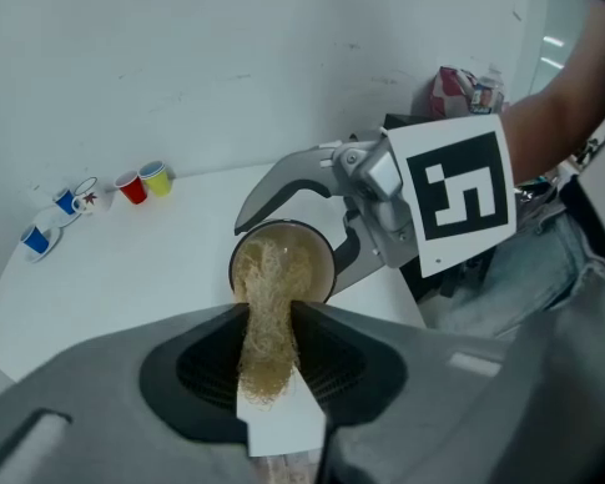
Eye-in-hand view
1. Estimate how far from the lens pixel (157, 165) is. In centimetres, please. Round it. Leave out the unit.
38
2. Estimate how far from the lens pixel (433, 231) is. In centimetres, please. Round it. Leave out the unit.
10
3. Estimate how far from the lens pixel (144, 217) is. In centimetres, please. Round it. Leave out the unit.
37
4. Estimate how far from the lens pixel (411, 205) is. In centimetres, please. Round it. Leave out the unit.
10
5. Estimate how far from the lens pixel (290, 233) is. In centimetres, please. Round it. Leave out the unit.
13
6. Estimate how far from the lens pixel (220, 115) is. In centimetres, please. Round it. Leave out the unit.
37
